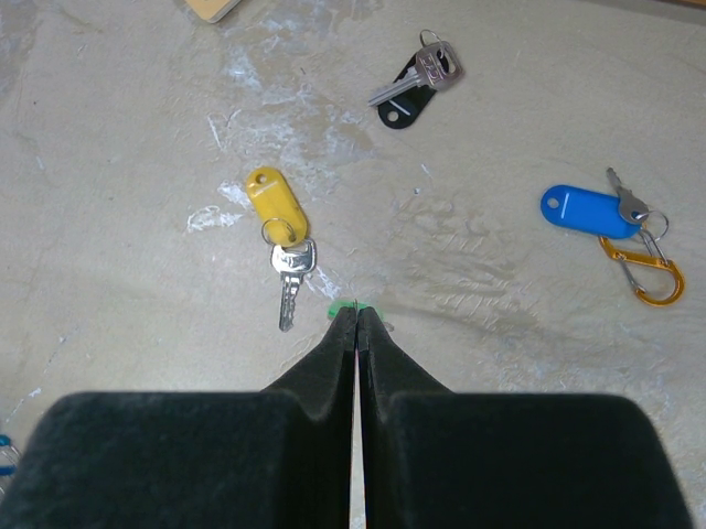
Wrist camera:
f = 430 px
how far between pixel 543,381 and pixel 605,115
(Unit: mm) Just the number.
144

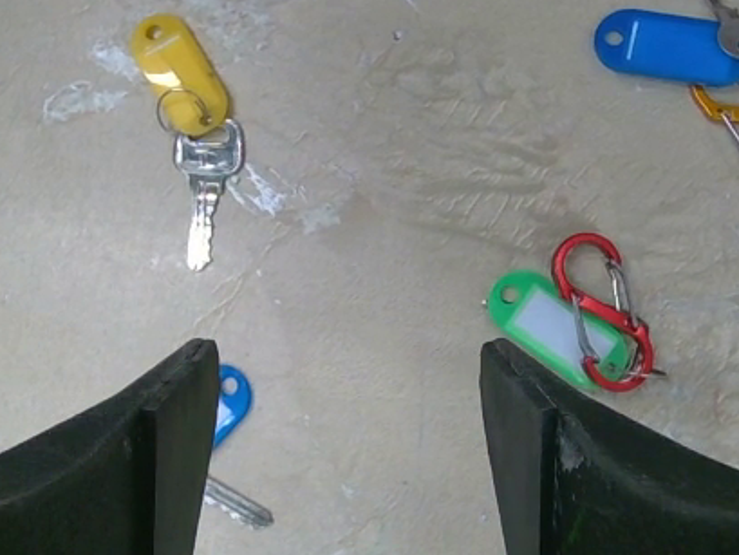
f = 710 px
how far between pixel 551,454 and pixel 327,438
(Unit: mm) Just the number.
153

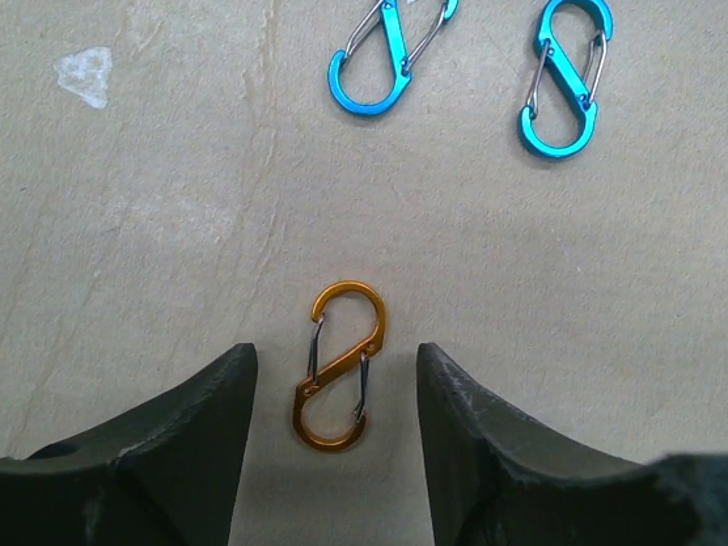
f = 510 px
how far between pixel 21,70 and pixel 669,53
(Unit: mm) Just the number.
196

